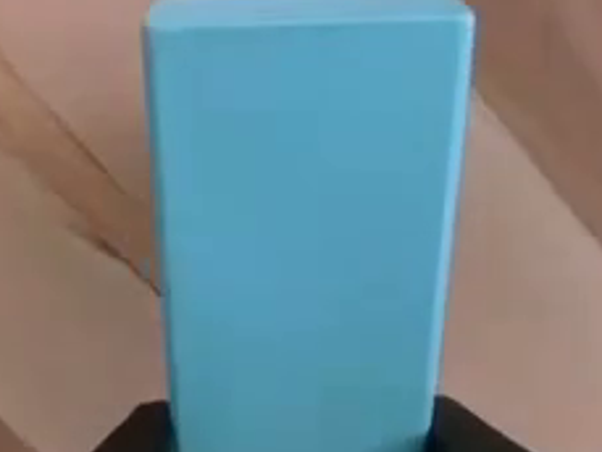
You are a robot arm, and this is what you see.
The depth of the light blue bar near (x=308, y=248) is 85 mm.
From where the picture was taken, the spot at pixel (x=224, y=361) is about 90 mm away.
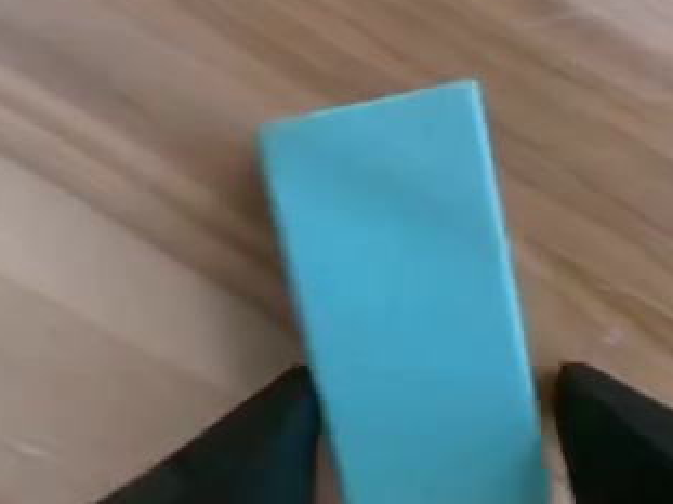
The depth of the spot at pixel (x=61, y=472) is 119 mm.
From where the picture was taken, the spot at pixel (x=570, y=303) is about 109 mm away.
